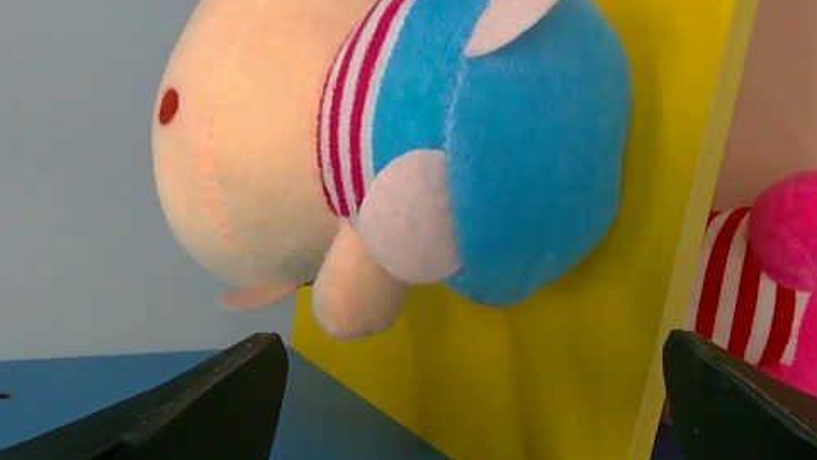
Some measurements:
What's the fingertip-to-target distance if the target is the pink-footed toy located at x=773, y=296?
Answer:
~5.4 in
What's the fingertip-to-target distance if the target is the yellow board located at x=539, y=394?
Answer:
~2.9 in
